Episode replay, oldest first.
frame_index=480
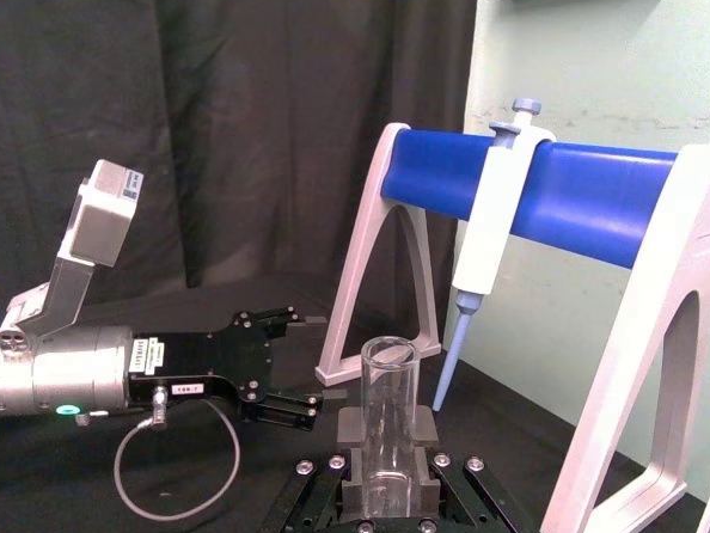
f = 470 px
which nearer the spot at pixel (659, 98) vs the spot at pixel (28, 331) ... the spot at pixel (28, 331)
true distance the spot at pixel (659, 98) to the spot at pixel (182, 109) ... 65.0 centimeters
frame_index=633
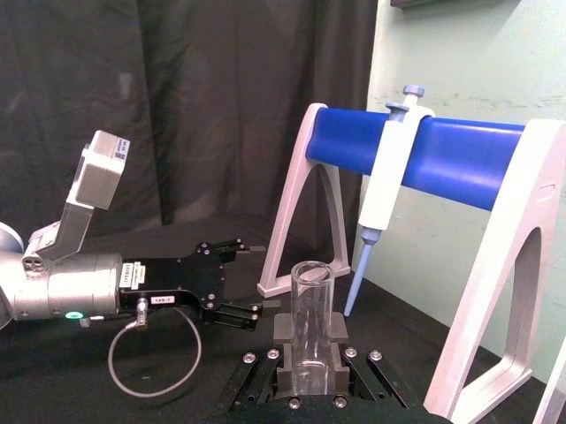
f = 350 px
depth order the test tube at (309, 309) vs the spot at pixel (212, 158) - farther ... the spot at pixel (212, 158)
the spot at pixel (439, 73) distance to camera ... 71.7 centimeters
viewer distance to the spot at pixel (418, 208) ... 82.4 centimeters
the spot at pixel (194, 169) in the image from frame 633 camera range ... 76.8 centimeters
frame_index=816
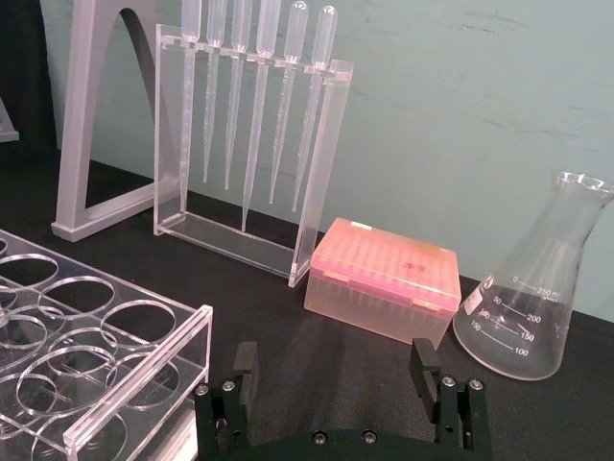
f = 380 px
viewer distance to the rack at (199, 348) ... 19.8 centimeters
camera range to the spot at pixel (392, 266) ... 31.0 centimeters
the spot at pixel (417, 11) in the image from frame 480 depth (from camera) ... 76.5 centimeters
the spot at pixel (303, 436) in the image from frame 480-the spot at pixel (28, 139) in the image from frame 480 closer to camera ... the spot at pixel (303, 436) in the image from frame 480
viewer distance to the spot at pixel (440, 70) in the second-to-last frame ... 71.2 centimeters
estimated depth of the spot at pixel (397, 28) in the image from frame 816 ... 60.9 centimeters
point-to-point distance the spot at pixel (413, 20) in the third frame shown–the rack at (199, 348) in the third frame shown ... 60.8 centimeters
